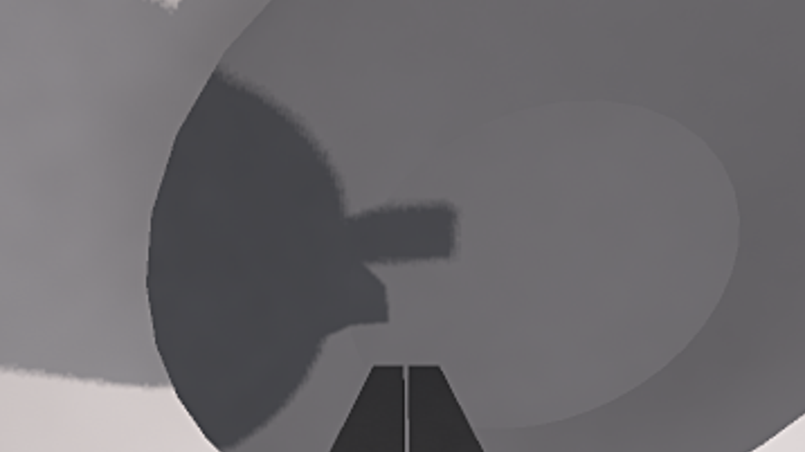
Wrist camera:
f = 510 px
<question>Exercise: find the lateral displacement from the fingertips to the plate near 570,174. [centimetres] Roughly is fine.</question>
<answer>3 cm to the right</answer>
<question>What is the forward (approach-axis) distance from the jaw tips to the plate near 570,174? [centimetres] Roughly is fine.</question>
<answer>2 cm</answer>
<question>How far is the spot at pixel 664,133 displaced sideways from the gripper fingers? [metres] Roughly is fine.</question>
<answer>0.05 m to the right</answer>
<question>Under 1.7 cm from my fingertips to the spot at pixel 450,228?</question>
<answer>no</answer>
